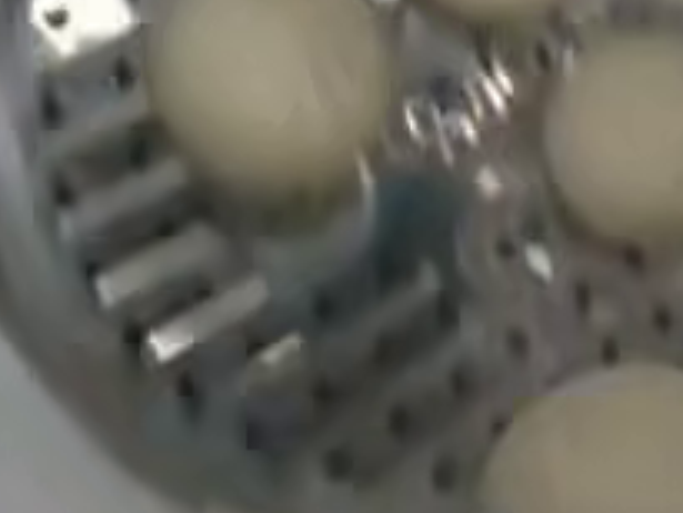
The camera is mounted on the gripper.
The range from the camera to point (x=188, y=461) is 349 mm.
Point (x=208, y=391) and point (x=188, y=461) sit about 24 mm from each other.
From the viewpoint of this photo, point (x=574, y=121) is 362 mm away.
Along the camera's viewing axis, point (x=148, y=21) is 373 mm out.
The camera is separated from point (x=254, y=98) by 348 mm.
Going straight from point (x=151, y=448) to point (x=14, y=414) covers 163 mm.
